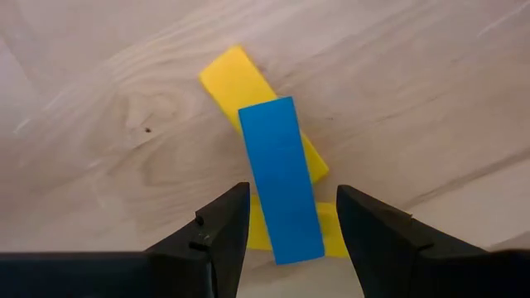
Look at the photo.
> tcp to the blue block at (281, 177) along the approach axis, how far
1.0 cm
